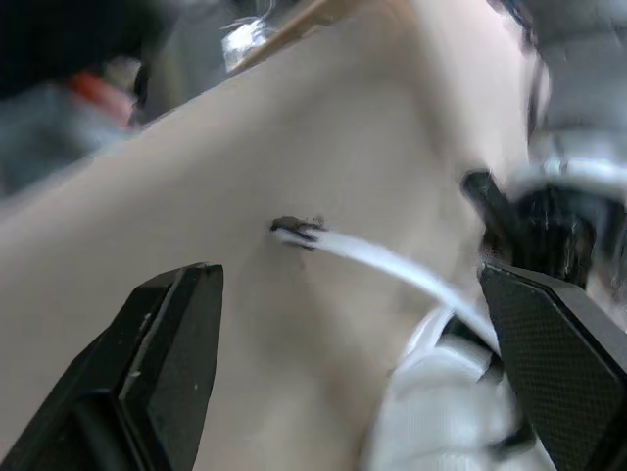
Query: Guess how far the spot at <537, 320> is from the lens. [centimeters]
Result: 7.6 cm.
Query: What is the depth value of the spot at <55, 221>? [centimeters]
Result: 10.2 cm.
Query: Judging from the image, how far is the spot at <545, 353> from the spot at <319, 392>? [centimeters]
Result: 8.5 cm.
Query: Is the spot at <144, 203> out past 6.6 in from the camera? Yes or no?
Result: No.
